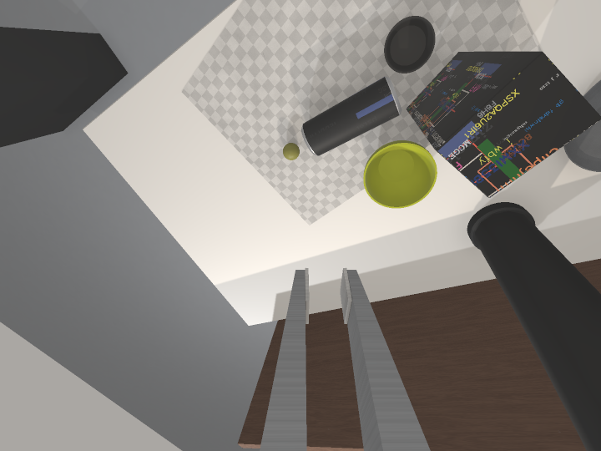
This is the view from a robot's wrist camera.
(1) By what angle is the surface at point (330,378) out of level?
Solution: 90°
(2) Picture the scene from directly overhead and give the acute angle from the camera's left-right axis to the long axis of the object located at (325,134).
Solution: 30°
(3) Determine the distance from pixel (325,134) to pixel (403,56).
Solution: 5.5 inches
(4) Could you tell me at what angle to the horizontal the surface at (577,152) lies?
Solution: 25°
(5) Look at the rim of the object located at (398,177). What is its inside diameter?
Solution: 3.8 inches
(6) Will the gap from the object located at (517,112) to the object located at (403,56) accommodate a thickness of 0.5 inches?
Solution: yes
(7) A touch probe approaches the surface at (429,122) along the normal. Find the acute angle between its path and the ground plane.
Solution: 0°
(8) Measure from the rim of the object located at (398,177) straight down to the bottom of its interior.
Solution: 1.8 inches
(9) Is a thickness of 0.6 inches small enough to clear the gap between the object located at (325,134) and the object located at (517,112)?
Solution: no
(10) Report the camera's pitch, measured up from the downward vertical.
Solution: 35°
